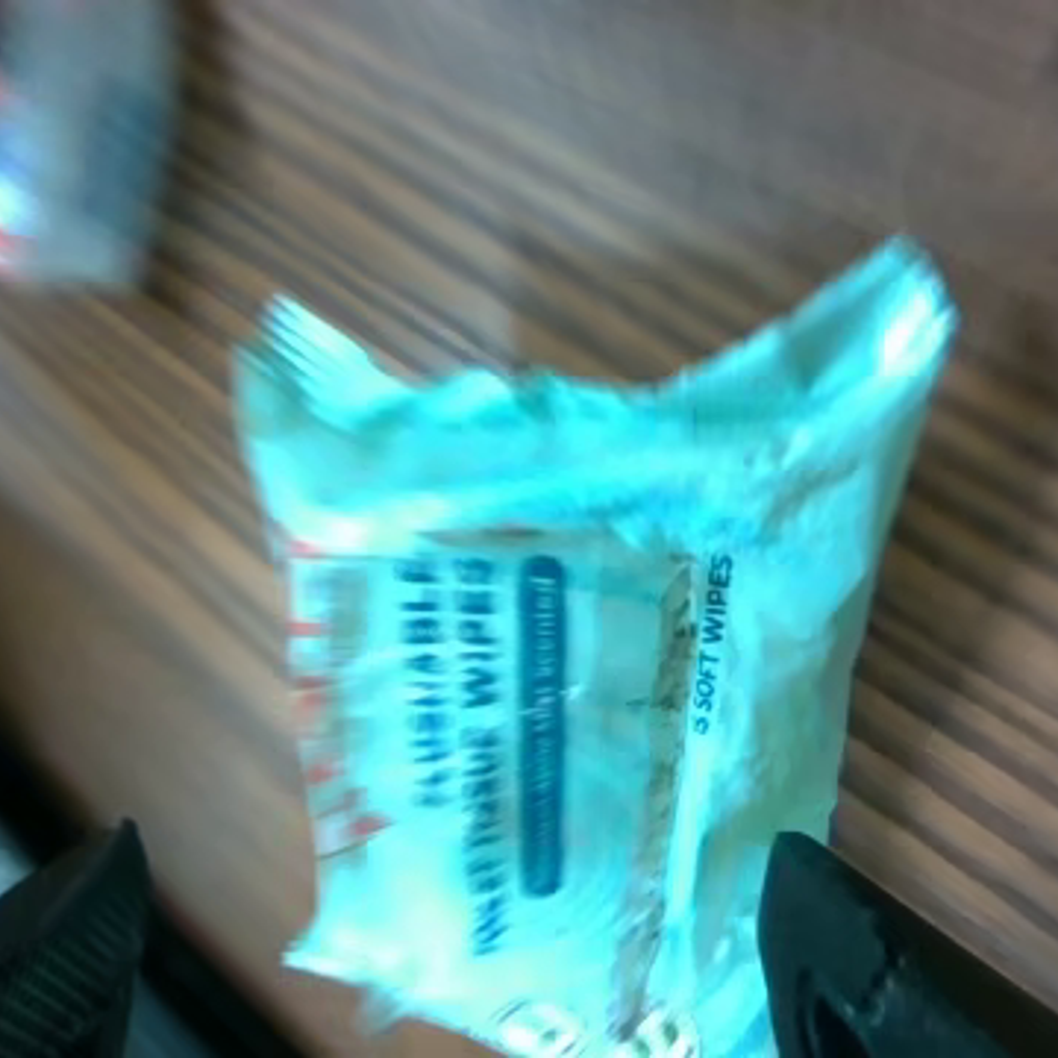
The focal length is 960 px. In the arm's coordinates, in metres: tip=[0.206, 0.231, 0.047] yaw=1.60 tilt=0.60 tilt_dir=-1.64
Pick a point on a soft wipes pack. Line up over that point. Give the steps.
Soft wipes pack: at (548, 677)
Spot straight below the gripper: (552, 772)
Error right in the picture ≈ -0.001 m
Error up in the picture ≈ 0.013 m
Picture right, in the arm's axes = (cos(yaw), sin(yaw)) = (cos(1.60), sin(1.60)) = (-0.029, 1.000)
Picture up, in the arm's axes = (-sin(yaw), cos(yaw)) = (-1.000, -0.029)
Move = error right × picture right + error up × picture up = -0.001 × (-0.029, 1.000) + 0.013 × (-1.000, -0.029) = (-0.013, -0.001) m
Goal = tip + move = (0.206, 0.231) + (-0.013, -0.001) = (0.193, 0.230) m
Distance to move = √((-0.013)² + (-0.001)²) = 0.013 m
Lined up to begin with (within 0.02 m)? 0.013 < 0.02, so yes
